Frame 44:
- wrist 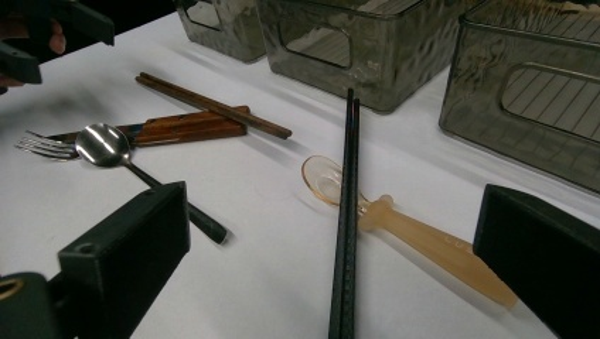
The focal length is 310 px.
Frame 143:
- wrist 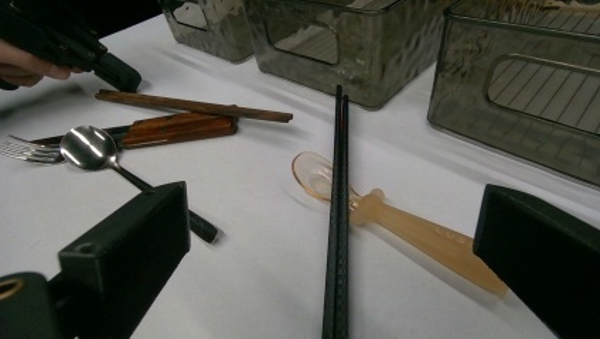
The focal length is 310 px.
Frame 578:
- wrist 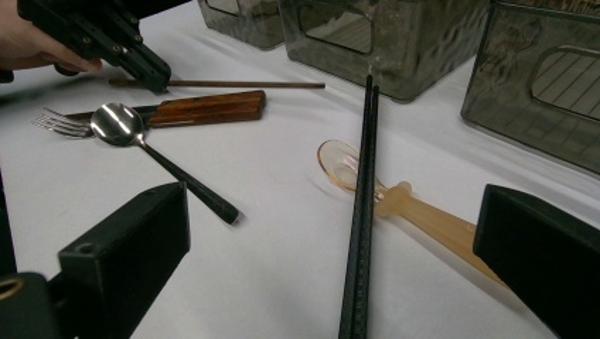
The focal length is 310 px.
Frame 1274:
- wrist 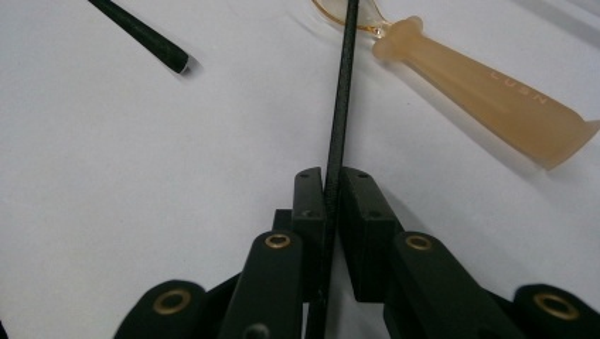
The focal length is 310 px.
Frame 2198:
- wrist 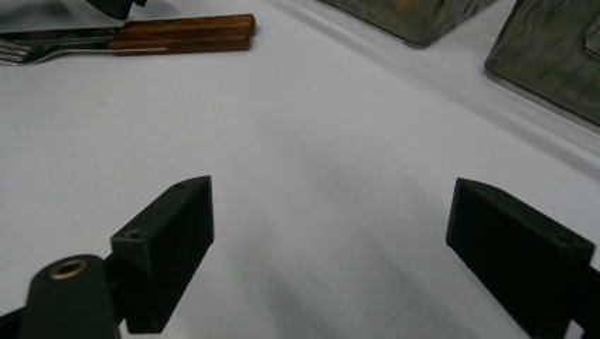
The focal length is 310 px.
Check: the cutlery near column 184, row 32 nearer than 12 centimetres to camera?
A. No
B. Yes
A.
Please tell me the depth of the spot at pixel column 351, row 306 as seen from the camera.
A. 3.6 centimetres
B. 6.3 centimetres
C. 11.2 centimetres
C.
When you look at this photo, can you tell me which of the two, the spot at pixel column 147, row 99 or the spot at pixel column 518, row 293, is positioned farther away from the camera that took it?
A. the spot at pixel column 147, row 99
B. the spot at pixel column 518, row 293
A.
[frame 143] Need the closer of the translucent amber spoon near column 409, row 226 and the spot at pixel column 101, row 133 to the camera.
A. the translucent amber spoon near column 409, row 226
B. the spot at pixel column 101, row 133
A.
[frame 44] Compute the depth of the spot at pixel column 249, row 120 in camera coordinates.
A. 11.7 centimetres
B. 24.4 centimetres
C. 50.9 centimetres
B.
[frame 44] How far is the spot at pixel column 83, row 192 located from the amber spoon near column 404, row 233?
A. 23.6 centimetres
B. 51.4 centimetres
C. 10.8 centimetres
A.
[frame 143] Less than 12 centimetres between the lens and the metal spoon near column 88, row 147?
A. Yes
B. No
B.
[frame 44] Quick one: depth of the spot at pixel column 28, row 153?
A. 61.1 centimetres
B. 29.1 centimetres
B.
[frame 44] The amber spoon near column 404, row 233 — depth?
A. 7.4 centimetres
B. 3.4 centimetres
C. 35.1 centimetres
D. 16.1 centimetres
D.
